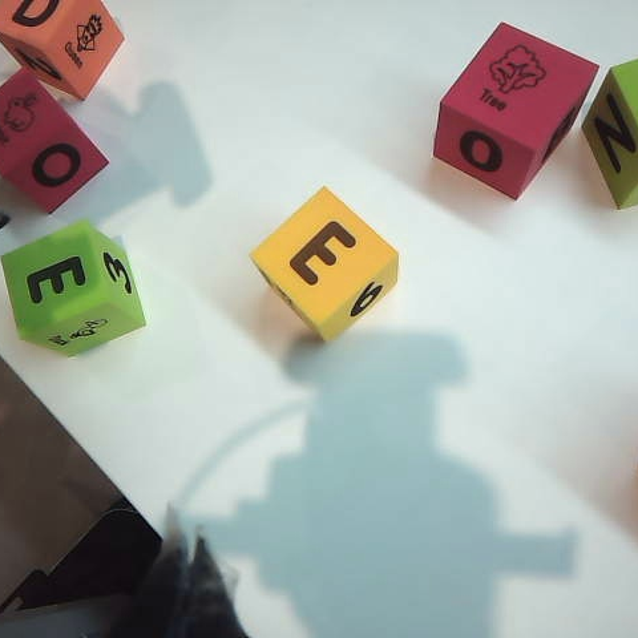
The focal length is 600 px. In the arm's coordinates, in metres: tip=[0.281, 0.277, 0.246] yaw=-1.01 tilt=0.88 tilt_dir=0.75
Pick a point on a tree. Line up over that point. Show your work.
Tree: at (513, 108)
Spot straight below the gripper: (329, 524)
Error right in the picture ≈ 0.094 m
Error up in the picture ≈ 0.183 m
Picture right, in the arm's axes = (cos(yaw), sin(yaw)) = (cos(-1.01), sin(-1.01)) = (0.532, -0.847)
Picture up, in the arm's axes = (-sin(yaw), cos(yaw)) = (0.847, 0.532)
Move = error right · picture right + error up · picture up = 0.094 · (0.532, -0.847) + 0.183 · (0.847, 0.532) = (0.205, 0.018) m
Goal = tip + move = (0.281, 0.277) + (0.205, 0.018) = (0.486, 0.295) m
Distance to move = √(0.205² + 0.018²) = 0.206 m
Lined up before the move (within 0.02 m)? 0.206 ≥ 0.02, so no
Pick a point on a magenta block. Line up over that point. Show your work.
Magenta block: at (35, 141)
Spot straight below the gripper: (329, 524)
Error right in the picture ≈ -0.154 m
Error up in the picture ≈ 0.199 m
Picture right, in the arm's axes = (cos(yaw), sin(yaw)) = (cos(-1.01), sin(-1.01)) = (0.532, -0.847)
Picture up, in the arm's axes = (-sin(yaw), cos(yaw)) = (0.847, 0.532)
Move = error right · picture right + error up · picture up = -0.154 · (0.532, -0.847) + 0.199 · (0.847, 0.532) = (0.087, 0.236) m
Goal = tip + move = (0.281, 0.277) + (0.087, 0.236) = (0.368, 0.513) m
Distance to move = √(0.087² + 0.236²) = 0.252 m
Lined up before the move (within 0.02 m)? 0.252 ≥ 0.02, so no
